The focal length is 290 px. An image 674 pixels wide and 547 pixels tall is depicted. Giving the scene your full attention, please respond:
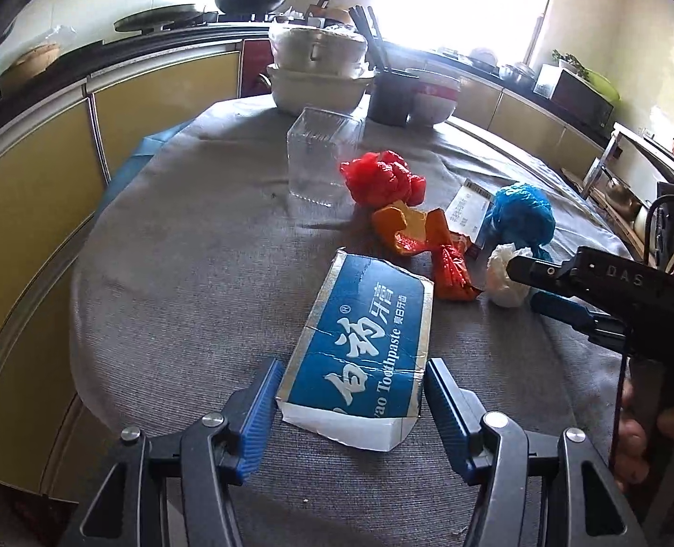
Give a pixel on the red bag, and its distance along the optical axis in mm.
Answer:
(382, 178), 226 mm

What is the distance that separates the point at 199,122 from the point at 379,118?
30.8 centimetres

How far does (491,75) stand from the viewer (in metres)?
1.123

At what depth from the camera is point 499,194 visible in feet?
0.832

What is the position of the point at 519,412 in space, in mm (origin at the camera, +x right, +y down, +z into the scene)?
(119, 90, 145)

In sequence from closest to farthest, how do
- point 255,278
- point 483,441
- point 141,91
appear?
point 483,441, point 255,278, point 141,91

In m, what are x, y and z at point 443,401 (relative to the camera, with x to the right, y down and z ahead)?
(0.036, 0.044, 0.088)

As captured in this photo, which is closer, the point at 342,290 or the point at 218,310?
the point at 342,290

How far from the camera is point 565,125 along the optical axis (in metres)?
1.074

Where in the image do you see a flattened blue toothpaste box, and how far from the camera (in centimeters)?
[365,339], 12.0 centimeters

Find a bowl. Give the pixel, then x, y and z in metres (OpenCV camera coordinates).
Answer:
(431, 98), at (0.171, -0.330, 0.450)

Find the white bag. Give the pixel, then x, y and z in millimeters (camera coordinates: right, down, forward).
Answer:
(504, 275), at (127, 0, 194)

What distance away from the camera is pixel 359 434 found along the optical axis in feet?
0.327

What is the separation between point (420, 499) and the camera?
4.23 inches

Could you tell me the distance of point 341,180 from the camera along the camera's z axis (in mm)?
231

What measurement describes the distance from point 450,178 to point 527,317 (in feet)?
0.723

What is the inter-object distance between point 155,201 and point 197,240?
8.2 cm

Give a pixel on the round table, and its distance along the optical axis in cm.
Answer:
(186, 273), 18.4 cm

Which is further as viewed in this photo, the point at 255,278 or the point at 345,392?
the point at 255,278

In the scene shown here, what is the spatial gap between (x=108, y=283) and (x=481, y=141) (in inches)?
27.09

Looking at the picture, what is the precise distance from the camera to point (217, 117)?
39.6cm

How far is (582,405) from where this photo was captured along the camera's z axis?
14.9 centimetres

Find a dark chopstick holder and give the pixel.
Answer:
(391,98)
